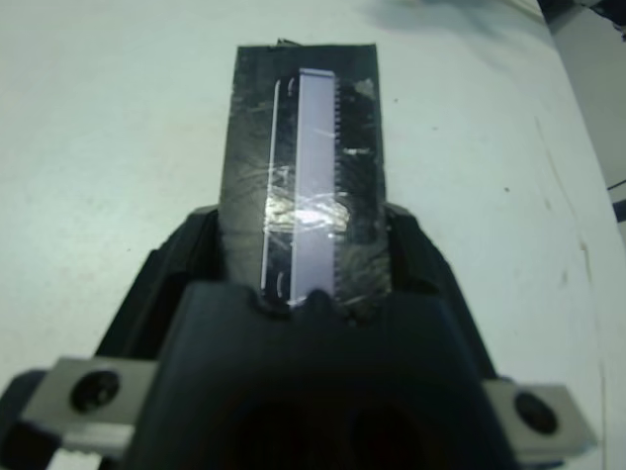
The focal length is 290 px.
camera to point column 391, row 63 distance pls
[a] 29.6cm
[b] 21.1cm
[c] 58.2cm
[d] 41.5cm
b
Of the two, point column 382, row 21 and point column 436, row 199, which is closest to the camera?
[a] point column 382, row 21
[b] point column 436, row 199
b
How far into the scene is point column 257, row 179, counting from the camera?
[a] 9.8cm
[b] 4.9cm
a
Let me know the depth of point column 293, row 57.
[a] 4.2cm
[b] 11.4cm
[c] 7.0cm
b
Range to point column 598, row 403?
[a] 14.9cm
[b] 9.9cm
[c] 6.5cm
a
For this image, determine the depth of point column 141, row 249.
[a] 5.6cm
[b] 8.0cm
[c] 11.4cm
c
Estimate the true distance between point column 391, row 63 and point column 598, row 403.
[a] 12.6cm
[b] 43.5cm
[c] 23.4cm
c
